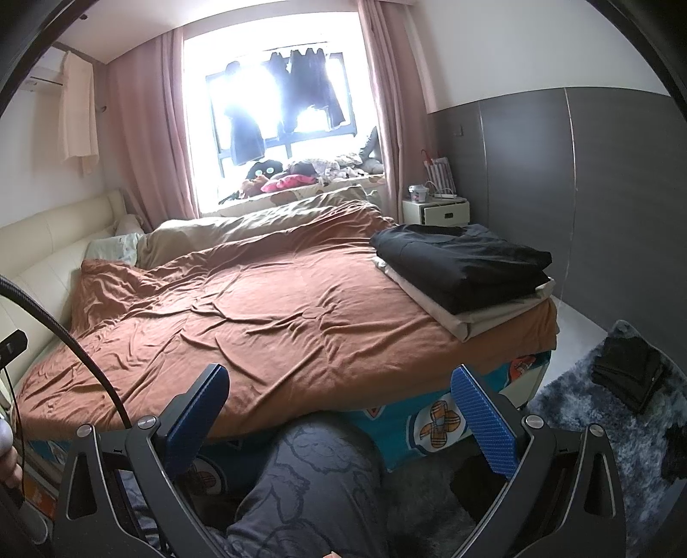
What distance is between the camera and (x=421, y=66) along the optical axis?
175.8 cm

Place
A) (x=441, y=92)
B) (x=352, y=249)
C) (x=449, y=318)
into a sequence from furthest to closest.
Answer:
1. (x=441, y=92)
2. (x=352, y=249)
3. (x=449, y=318)

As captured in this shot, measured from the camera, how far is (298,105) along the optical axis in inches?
80.22

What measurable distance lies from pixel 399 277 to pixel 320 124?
2361mm

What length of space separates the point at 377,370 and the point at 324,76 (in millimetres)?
2567

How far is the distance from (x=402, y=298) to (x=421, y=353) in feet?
0.536

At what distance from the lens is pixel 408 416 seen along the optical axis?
1.408ft

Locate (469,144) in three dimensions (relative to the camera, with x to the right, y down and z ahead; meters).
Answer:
(1.052, -1.155, 1.769)

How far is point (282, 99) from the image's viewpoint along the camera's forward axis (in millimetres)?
1991

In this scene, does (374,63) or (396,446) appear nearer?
(396,446)

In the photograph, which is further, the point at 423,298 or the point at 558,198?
the point at 558,198

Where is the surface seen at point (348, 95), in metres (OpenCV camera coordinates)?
(0.092, -1.918, 2.199)

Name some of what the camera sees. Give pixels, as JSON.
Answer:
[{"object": "bed", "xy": [258, 309]}, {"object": "dark garment", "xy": [627, 374]}, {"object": "white nightstand", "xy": [434, 210]}, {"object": "shaggy grey rug", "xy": [601, 421]}]

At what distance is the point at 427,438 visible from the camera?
44.8 centimetres

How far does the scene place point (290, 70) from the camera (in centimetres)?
184.6

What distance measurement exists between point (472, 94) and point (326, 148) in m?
1.490

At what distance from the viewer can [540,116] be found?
3.542ft

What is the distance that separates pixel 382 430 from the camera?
0.425 meters
